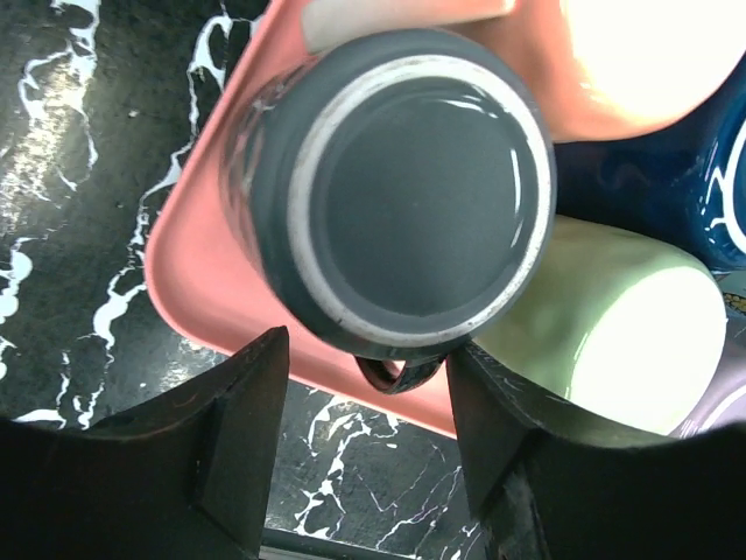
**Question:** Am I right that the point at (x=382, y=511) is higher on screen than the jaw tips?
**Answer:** No.

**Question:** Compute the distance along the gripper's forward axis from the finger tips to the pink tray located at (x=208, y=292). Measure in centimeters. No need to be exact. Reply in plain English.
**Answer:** In the gripper's forward direction, the gap from the tips to the pink tray located at (x=208, y=292) measures 3 cm.

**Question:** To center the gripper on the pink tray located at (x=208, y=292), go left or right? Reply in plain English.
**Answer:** From the hand's current position, the pink tray located at (x=208, y=292) is to the left.

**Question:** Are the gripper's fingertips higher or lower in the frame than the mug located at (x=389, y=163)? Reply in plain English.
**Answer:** In the frame, the gripper's fingertips appear lower than the mug located at (x=389, y=163).

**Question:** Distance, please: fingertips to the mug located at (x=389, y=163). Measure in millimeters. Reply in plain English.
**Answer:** The gap from the gripper tips to the mug located at (x=389, y=163) is around 66 mm.

